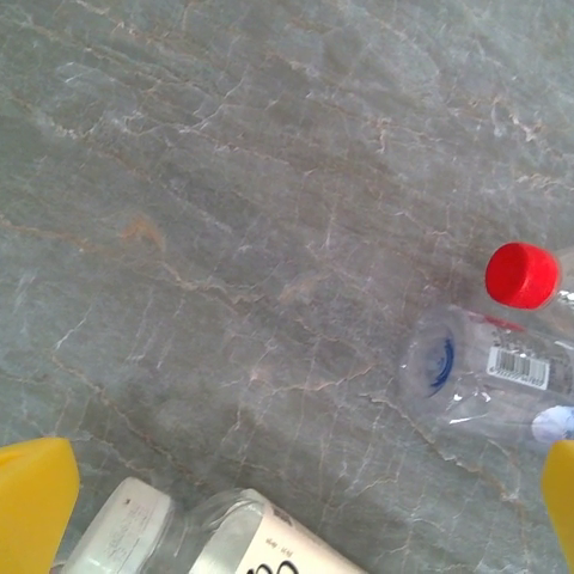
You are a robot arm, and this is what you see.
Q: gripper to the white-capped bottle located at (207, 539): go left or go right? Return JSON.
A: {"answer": "left"}
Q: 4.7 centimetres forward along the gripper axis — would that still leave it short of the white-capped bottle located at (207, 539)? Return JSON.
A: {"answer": false}
